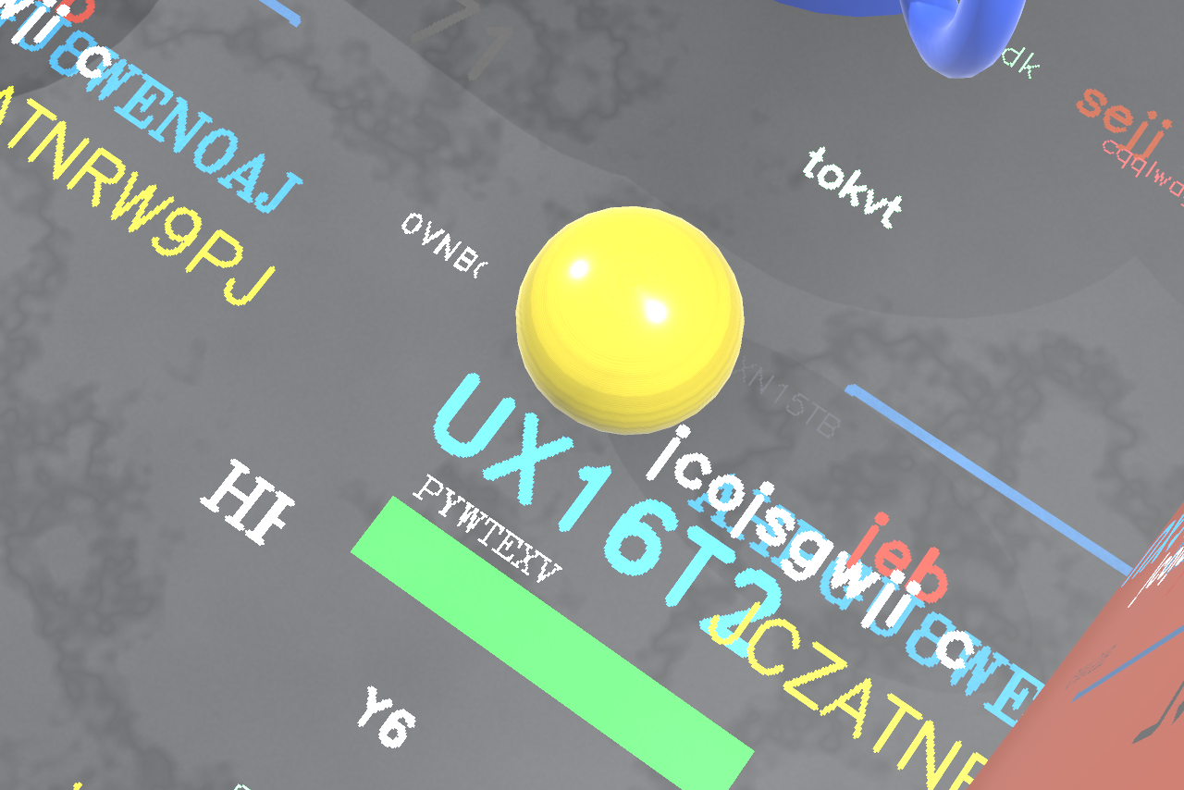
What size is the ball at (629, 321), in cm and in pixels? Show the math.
Physical size ≈ 3.9 cm
Endpoints: (565, 414), (695, 227)
Apparent size = √((695 − 565)² + (414 − 227)²) = 228 px
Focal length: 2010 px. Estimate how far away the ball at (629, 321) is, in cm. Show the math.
Distance from the camera = focal length × physical size / apparent size = 2010 × 3.9 / 228 = 34.4 cm
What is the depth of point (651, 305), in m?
0.332
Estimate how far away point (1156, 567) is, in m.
0.321
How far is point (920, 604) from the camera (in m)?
0.357
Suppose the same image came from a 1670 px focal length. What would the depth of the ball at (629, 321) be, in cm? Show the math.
Distance from the camera = focal length × physical size / apparent size = 1670 × 3.9 / 228 = 28.6 cm
